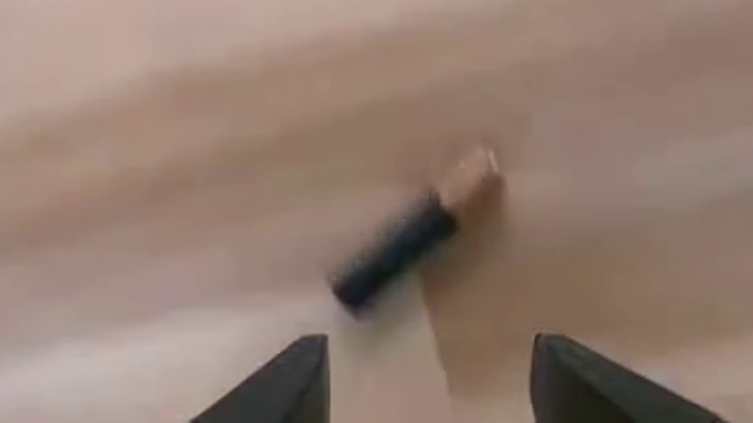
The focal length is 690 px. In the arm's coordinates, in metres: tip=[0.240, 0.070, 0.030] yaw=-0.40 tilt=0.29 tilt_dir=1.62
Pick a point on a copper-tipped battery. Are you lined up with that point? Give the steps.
Copper-tipped battery: at (455, 200)
Spot straight below the gripper: (451, 307)
Offset right in the picture ~ 0.001 m
Offset up in the picture ~ 0.024 m
Picture right, in the arm's axes = (cos(yaw), sin(yaw)) = (cos(-0.40), sin(-0.40)) = (0.921, -0.389)
Picture up, in the arm's axes = (-sin(yaw), cos(yaw)) = (0.389, 0.921)
Move = offset right * picture right + offset up * picture up = 0.001 * (0.921, -0.389) + 0.024 * (0.389, 0.921) = (0.010, 0.022) m
Goal = tip + move = (0.240, 0.070) + (0.010, 0.022) = (0.250, 0.092) m
Length of the move = sqrt(0.010**2 + 0.022**2) = 0.024 m
Lined up (within 0.02 m)? 0.024 >= 0.02, so no
